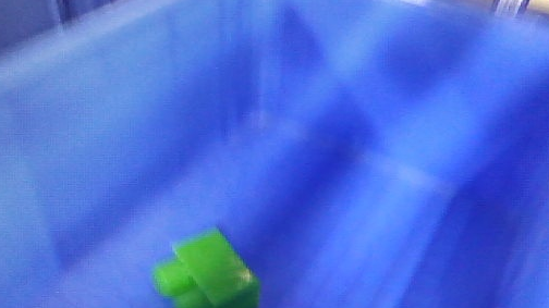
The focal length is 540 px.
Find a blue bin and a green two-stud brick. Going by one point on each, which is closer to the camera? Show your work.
Blue bin: pixel (397, 157), depth ≈ 55.9 cm
Green two-stud brick: pixel (212, 287), depth ≈ 38.0 cm
Comparison: 38.0 < 55.9
Answer: green two-stud brick
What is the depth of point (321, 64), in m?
0.537
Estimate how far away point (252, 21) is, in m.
0.515
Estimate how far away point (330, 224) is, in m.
0.491
